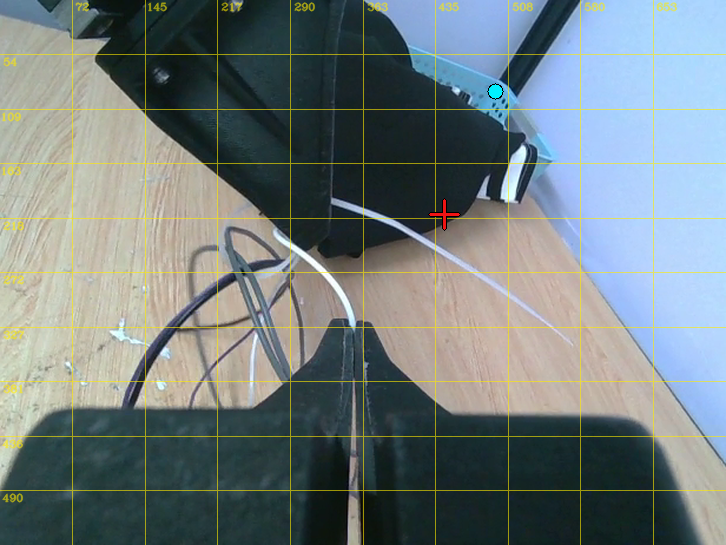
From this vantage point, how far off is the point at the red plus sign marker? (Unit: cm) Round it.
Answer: About 46 centimeters.
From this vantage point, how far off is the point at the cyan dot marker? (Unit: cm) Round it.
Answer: 70 centimeters, roughly.
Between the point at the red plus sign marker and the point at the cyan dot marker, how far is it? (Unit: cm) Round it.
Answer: Roughly 34 centimeters.
